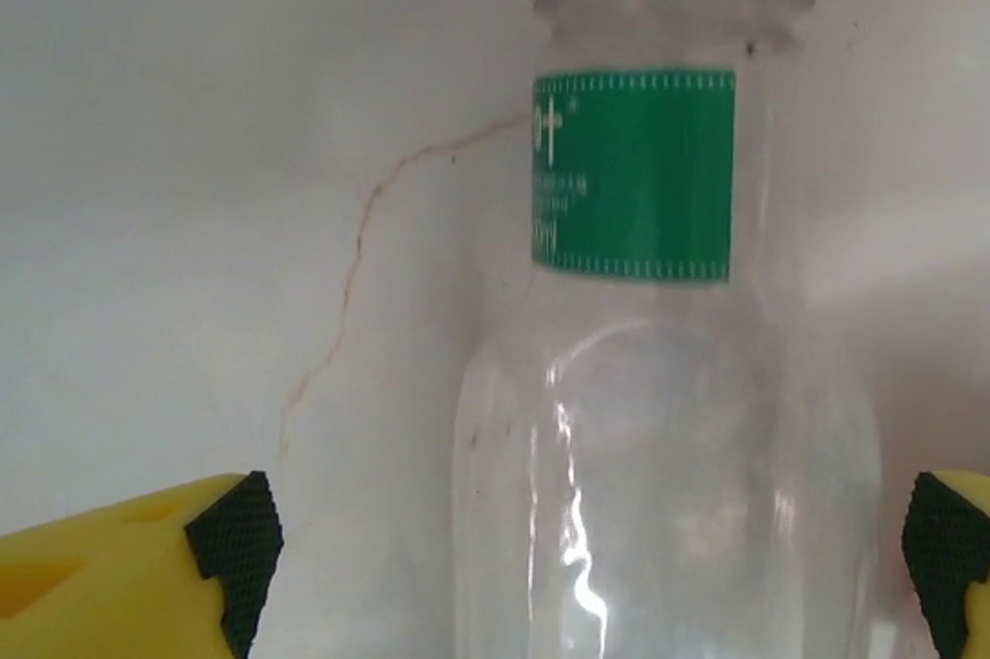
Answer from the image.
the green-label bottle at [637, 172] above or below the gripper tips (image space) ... above
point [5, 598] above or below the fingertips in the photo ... below
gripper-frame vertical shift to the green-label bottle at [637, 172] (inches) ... up: 1.6
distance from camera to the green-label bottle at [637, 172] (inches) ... 3.6
